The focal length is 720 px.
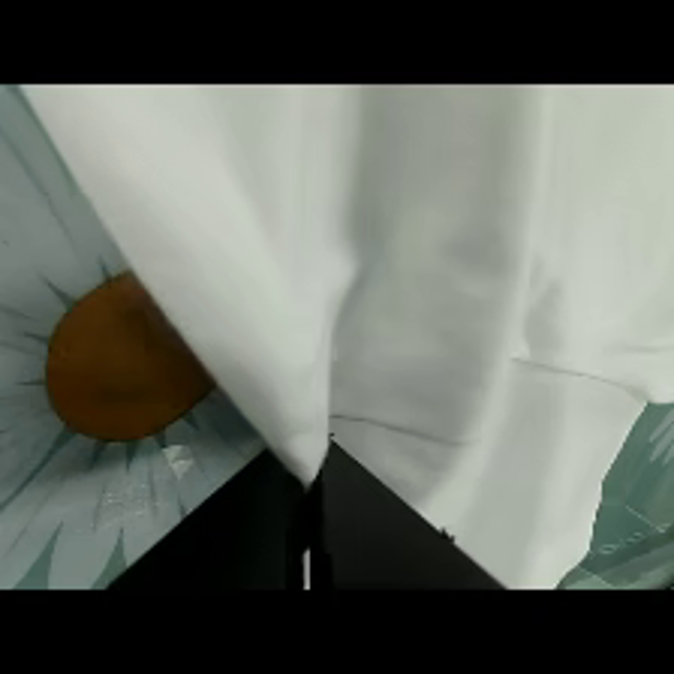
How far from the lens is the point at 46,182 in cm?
10.3

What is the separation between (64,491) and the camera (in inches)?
5.13

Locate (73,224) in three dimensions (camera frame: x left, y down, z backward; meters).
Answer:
(0.036, -0.019, -0.108)

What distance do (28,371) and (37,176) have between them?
32mm

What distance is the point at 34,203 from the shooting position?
0.103 metres

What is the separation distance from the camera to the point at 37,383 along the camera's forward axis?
117mm

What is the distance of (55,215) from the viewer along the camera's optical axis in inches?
4.17

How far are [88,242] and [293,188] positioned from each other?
1.43 inches

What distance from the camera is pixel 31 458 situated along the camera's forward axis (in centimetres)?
12.3

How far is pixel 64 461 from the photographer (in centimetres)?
12.7

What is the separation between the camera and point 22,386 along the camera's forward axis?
11.6 centimetres

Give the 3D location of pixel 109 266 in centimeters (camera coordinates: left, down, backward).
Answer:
(3.2, -1.3, -11.3)

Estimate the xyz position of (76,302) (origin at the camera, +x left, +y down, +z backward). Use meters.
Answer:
(0.037, -0.007, -0.114)

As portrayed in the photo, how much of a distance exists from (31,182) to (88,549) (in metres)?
0.072

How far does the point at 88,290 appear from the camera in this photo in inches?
4.49

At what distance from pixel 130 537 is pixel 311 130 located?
85 millimetres

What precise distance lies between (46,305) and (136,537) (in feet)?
0.180
